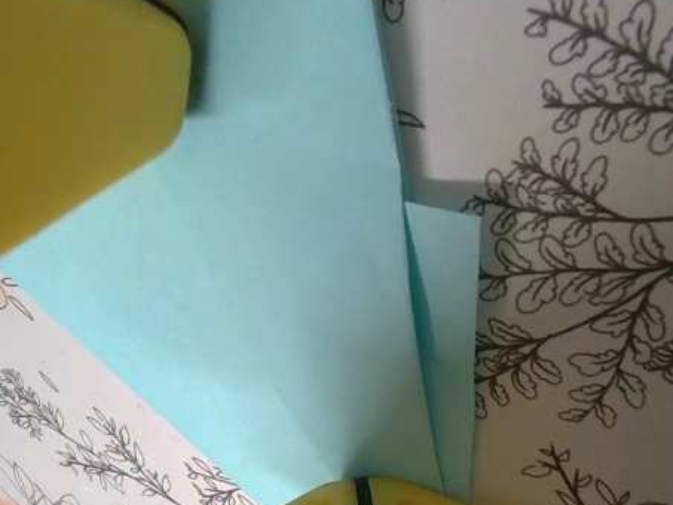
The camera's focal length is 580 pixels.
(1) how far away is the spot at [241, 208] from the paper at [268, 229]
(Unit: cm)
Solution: 0.5
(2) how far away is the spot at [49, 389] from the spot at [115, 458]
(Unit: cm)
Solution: 2.0
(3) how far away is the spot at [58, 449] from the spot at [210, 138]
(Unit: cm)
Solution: 9.2
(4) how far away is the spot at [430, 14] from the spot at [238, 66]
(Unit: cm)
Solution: 2.4
